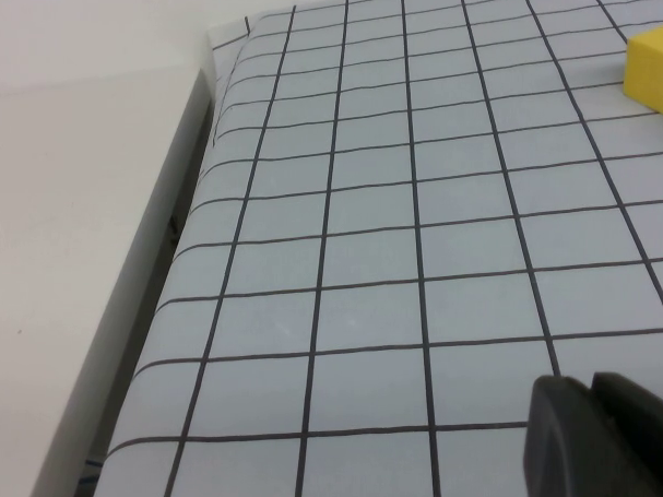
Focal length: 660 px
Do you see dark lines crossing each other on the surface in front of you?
Yes, dark lines cross to form a grid on the surface.
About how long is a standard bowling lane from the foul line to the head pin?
It is about 18.3 metres, or 60 feet, long.
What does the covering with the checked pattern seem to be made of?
Fabric, by the look of it.
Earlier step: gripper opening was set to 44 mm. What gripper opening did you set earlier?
44 mm.
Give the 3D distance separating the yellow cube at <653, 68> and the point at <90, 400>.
35.6 cm
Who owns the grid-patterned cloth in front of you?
Can't tell from the photo.
